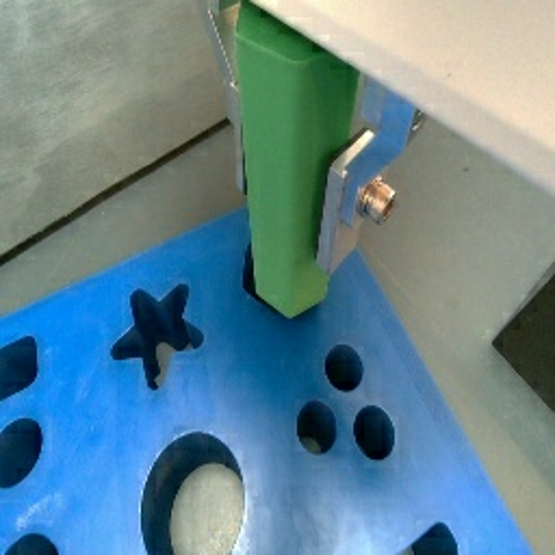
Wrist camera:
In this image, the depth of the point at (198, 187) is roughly 286 millimeters.
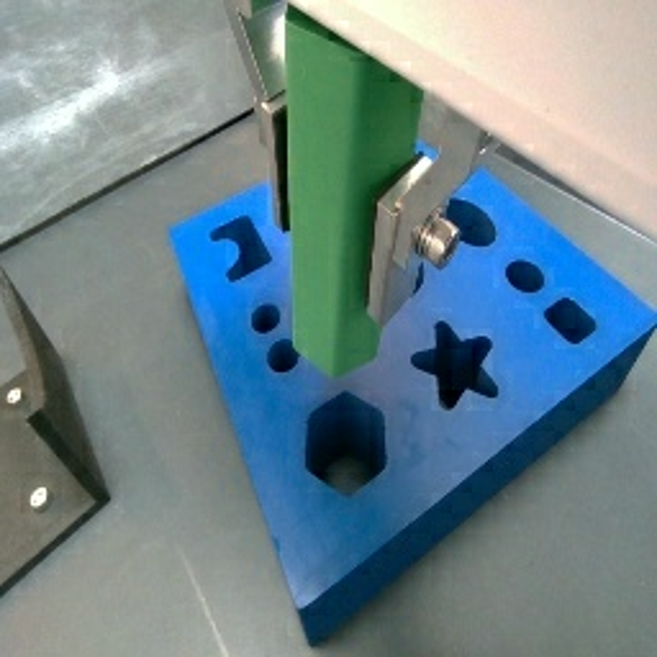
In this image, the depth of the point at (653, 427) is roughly 241 millimeters.
